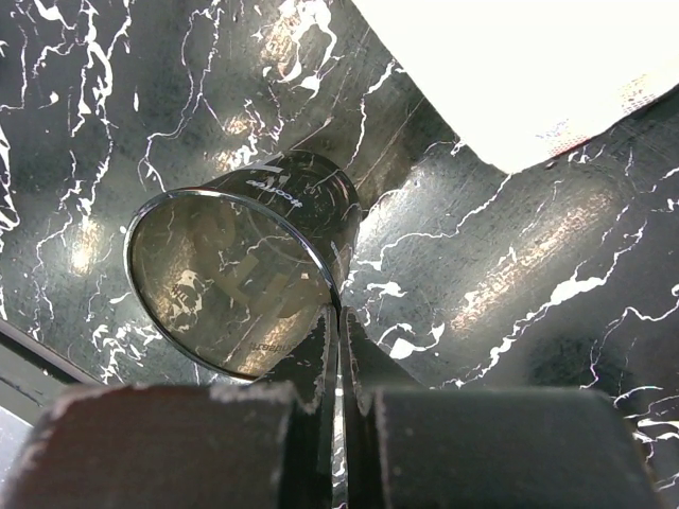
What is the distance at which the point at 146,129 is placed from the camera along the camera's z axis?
246 mm

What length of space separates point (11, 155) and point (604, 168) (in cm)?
36.5

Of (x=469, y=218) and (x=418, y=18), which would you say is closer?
(x=418, y=18)

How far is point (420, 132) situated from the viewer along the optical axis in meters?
0.204

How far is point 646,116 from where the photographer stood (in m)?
0.176

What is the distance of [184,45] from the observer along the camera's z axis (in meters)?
0.214

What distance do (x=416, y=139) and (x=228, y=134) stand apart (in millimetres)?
105

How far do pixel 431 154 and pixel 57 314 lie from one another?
1.160 ft

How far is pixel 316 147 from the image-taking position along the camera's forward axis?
223 millimetres

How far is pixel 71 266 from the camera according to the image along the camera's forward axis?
0.329m

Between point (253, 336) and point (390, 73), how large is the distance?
13.9cm

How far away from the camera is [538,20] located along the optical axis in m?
0.146

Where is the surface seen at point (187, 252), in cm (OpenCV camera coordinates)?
(-6.9, -0.3, 18.2)

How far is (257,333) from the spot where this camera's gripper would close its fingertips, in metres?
0.061

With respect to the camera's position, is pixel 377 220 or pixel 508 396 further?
pixel 377 220

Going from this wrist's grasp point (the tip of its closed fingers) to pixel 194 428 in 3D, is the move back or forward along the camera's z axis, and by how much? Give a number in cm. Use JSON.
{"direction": "back", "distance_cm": 11.7}

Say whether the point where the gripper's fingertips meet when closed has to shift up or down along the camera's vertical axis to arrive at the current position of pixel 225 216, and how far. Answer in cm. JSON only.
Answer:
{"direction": "up", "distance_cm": 3.9}

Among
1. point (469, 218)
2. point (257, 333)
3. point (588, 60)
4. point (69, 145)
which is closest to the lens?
point (588, 60)

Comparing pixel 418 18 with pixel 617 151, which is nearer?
pixel 418 18

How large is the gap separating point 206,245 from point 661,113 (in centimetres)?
20.6

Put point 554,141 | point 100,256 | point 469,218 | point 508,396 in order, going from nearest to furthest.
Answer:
point 508,396 < point 554,141 < point 469,218 < point 100,256

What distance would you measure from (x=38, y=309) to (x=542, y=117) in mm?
422

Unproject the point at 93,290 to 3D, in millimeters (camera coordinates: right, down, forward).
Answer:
(-203, 25, 335)

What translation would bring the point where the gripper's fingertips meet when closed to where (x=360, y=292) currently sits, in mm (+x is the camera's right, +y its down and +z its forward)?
(12, 2, 114)

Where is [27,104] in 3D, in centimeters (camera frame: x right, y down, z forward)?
(-20.0, -9.8, 26.0)

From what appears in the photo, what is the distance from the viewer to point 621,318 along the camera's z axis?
0.739 ft

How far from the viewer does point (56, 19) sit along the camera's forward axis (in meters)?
0.226
